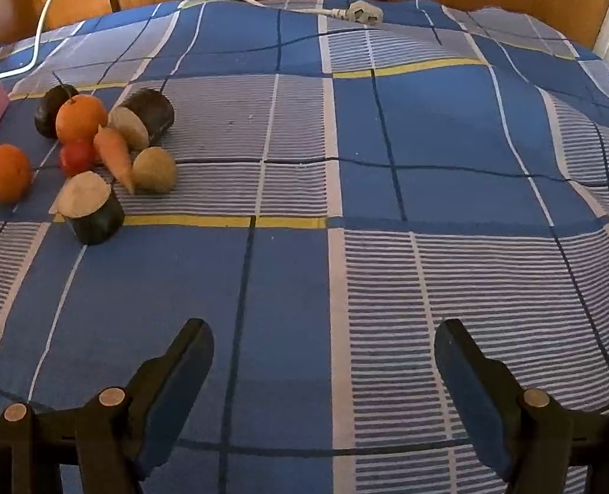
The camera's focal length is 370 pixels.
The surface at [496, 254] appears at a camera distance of 168 millimeters.
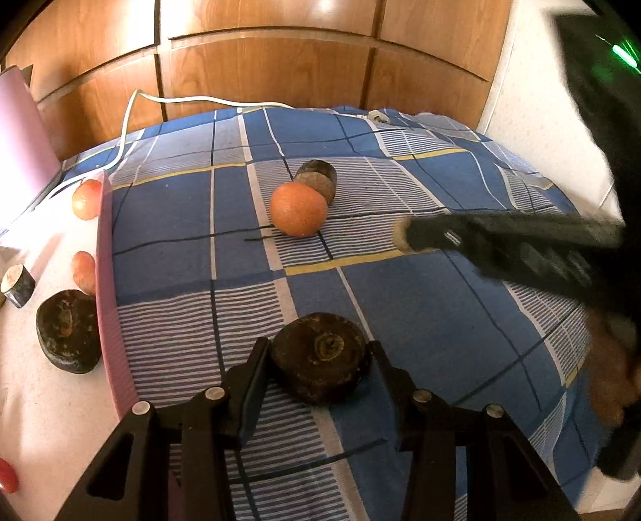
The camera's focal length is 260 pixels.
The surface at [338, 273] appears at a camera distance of 159 millimeters.
